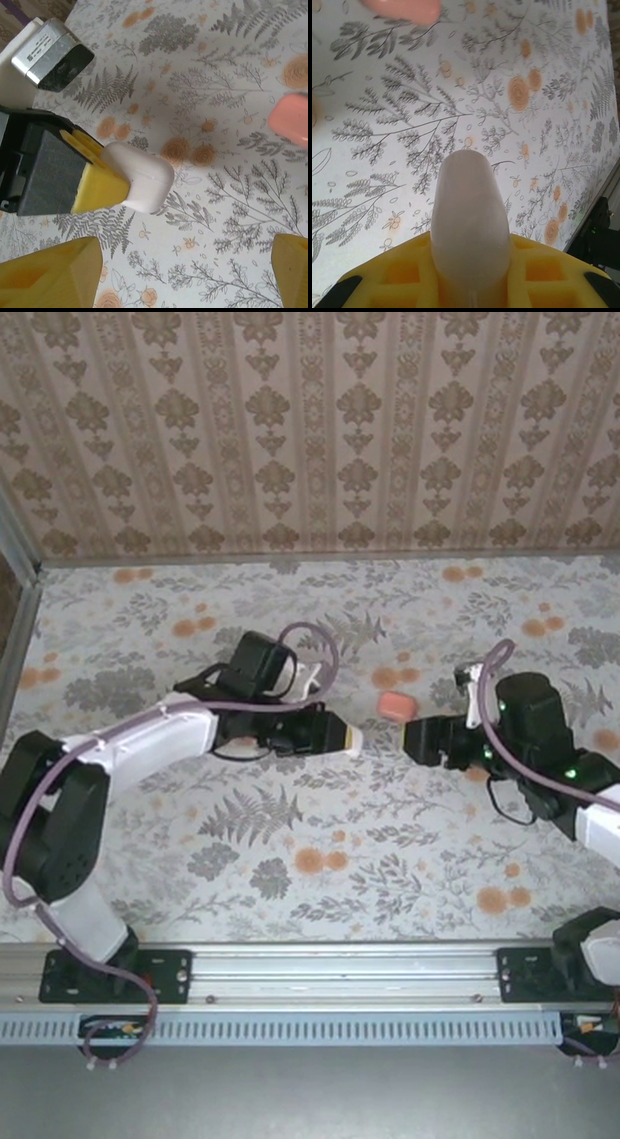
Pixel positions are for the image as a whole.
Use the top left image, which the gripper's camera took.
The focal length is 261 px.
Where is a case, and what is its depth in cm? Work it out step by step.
Location: (140, 177)
Edges: (107, 164), (168, 193)
Span in the image = sqrt((168 - 107)^2 + (193 - 164)^2) = 68 px
True span ≈ 5.0 cm
Depth = focal length * true span / span in the image = 261 * 5.0 / 68 = 19.2 cm
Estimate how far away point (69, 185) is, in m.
0.164
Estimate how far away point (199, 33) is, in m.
0.390
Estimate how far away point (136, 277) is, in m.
0.285
